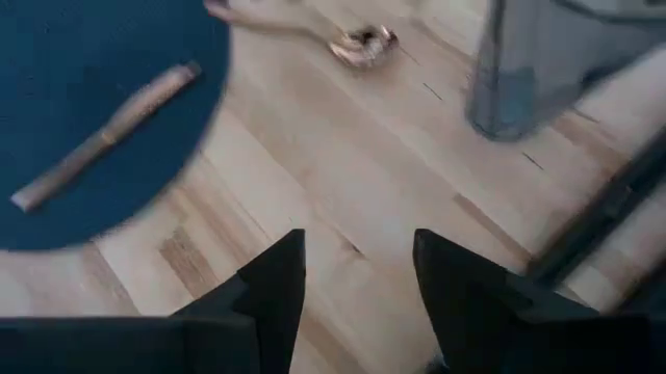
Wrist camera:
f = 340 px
I'd like the distance from the camera to the surface at (382, 87).
a. 160 millimeters
b. 299 millimeters
b. 299 millimeters
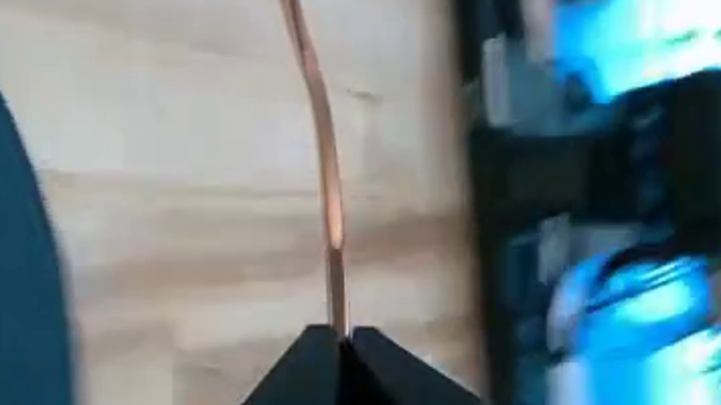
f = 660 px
I'd like the distance from the camera to the surface at (424, 306).
a. 222 millimeters
b. 346 millimeters
b. 346 millimeters
